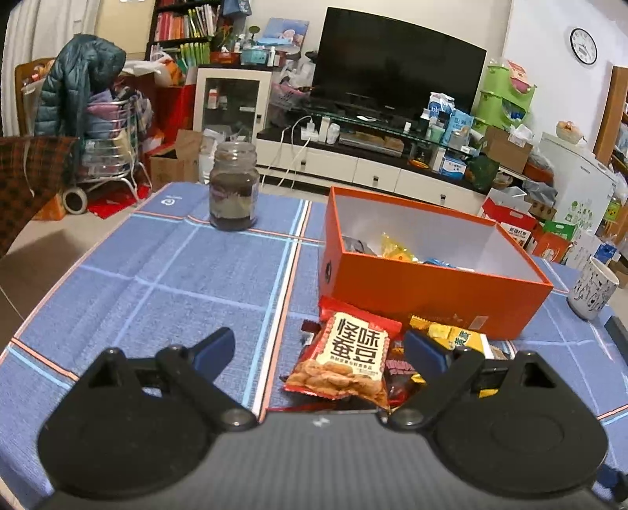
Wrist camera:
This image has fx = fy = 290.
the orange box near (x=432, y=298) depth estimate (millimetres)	286
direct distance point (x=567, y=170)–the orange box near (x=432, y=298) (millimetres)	1990
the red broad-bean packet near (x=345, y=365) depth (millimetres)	226
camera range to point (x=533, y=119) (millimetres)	1637
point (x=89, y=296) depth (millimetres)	273
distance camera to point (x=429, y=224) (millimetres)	426
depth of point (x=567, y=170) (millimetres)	1383
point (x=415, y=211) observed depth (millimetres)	414
